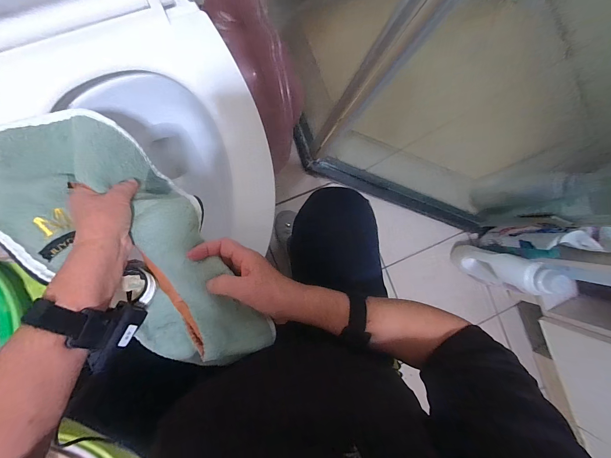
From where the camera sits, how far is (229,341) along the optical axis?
33.4 centimetres

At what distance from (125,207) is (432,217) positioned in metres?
0.766

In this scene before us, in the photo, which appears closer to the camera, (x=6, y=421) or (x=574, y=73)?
(x=6, y=421)

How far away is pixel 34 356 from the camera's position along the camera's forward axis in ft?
0.761

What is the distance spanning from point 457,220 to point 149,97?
0.812 metres

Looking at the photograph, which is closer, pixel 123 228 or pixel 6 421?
pixel 6 421

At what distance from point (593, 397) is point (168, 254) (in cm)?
106.7

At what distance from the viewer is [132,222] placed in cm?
34.2

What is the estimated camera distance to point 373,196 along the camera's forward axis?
835 mm

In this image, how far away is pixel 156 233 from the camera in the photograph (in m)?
0.344

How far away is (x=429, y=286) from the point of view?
0.906 meters

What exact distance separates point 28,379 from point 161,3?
0.436m

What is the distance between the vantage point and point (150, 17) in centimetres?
38.1

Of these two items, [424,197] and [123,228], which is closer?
[123,228]

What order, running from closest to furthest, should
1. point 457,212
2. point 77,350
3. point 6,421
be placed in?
1. point 6,421
2. point 77,350
3. point 457,212

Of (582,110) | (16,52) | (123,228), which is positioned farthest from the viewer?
(582,110)

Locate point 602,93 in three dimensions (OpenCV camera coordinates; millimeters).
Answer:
(846, -385, 821)

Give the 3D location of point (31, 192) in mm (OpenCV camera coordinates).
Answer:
(-338, -45, 356)

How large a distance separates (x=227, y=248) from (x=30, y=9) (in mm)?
387

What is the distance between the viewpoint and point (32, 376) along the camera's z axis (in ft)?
0.743

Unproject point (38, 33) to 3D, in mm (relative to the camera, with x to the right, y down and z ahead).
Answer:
(-335, -246, 361)

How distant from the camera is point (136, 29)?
0.386 metres
